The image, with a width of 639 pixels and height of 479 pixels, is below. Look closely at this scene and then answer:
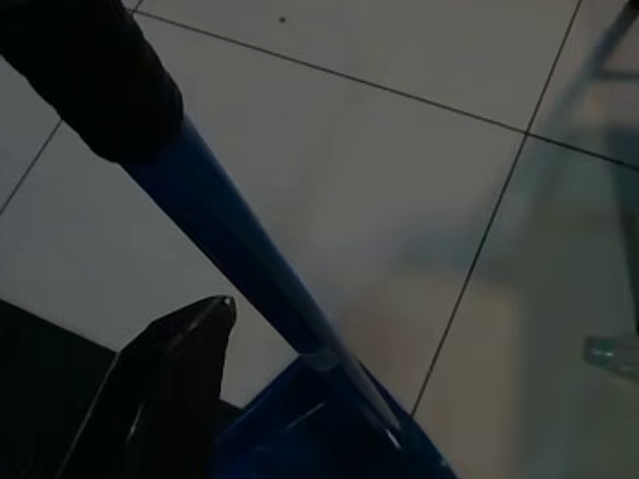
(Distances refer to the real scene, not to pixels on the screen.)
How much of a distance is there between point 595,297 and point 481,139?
22.1 centimetres

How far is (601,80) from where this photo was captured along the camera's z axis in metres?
0.847

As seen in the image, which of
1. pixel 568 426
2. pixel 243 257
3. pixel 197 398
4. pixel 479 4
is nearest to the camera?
pixel 197 398

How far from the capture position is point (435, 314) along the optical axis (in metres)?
0.811

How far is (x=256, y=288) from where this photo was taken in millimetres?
257

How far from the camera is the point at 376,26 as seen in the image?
93.6cm

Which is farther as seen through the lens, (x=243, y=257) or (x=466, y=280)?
(x=466, y=280)

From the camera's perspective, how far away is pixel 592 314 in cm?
78.2

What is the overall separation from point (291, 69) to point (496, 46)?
0.844ft

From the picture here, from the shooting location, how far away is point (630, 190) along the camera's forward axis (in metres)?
0.809

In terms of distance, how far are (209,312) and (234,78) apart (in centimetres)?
88.4

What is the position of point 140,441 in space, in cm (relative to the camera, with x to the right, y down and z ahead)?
(-1.8, 2.1, 8.0)

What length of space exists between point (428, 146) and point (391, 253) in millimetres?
136

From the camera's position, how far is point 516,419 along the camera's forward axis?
76.6 centimetres

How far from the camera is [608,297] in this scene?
783mm

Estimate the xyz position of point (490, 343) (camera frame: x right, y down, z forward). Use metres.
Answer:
(0.183, 0.112, 0.797)

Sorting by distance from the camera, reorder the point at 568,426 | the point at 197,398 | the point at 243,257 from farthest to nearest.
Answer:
1. the point at 568,426
2. the point at 243,257
3. the point at 197,398

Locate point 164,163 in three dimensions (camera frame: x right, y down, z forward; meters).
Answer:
(-0.034, -0.017, 0.170)

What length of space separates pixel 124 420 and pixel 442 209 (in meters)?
0.783

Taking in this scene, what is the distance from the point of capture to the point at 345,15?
953 mm

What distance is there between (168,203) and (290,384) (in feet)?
1.790

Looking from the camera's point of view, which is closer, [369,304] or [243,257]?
[243,257]

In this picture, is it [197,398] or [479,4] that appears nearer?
[197,398]
